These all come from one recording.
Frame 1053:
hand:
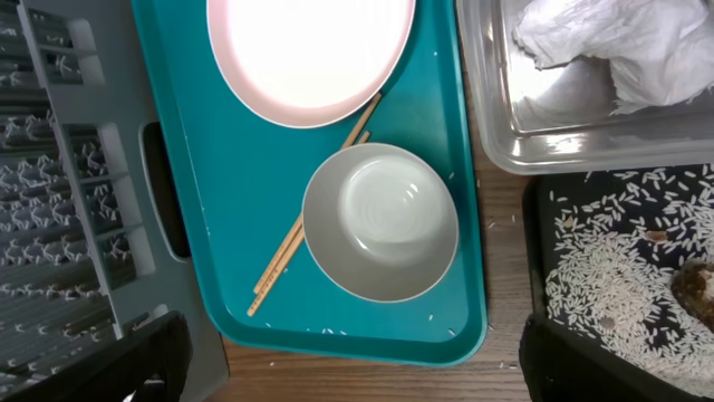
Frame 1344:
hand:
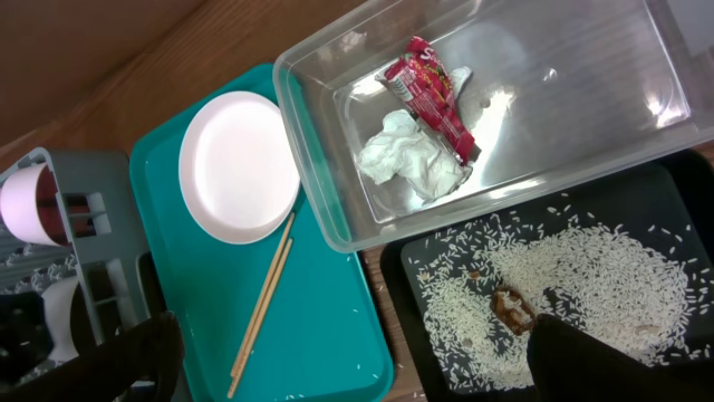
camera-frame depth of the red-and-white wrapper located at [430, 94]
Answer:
34.6cm
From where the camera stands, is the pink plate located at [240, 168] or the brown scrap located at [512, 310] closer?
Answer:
the brown scrap
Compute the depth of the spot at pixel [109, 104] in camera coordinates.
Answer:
56.1cm
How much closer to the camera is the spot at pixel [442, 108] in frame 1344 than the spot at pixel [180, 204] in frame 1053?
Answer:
5.8cm
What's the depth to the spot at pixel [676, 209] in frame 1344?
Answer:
29.5cm
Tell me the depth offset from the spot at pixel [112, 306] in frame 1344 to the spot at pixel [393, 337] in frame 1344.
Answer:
-6.8cm
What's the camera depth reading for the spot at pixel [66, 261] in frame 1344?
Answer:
59.8cm
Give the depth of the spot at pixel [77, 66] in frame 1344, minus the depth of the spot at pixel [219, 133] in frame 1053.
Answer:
15.3cm
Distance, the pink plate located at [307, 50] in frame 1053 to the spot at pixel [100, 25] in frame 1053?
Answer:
21.2cm
